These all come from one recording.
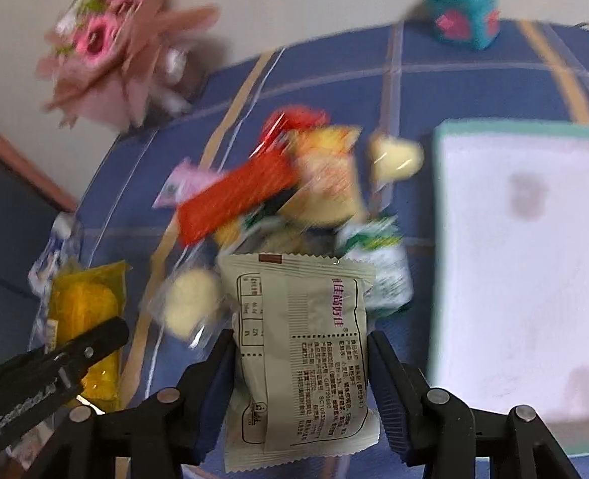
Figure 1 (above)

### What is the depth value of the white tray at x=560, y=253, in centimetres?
15.7 centimetres

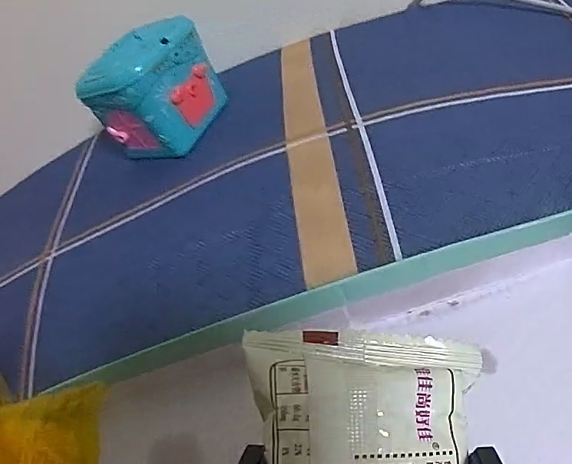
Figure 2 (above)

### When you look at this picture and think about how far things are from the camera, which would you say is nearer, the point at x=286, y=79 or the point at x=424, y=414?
the point at x=424, y=414

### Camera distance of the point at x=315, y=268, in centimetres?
22.6 centimetres

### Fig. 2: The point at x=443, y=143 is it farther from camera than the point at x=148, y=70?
no

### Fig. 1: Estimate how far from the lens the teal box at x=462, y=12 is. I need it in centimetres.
24.6 centimetres

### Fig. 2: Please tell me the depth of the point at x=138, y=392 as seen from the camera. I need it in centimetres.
21.0 centimetres

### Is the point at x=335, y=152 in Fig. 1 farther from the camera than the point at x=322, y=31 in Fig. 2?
no

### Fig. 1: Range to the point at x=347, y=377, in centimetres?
10.1 centimetres

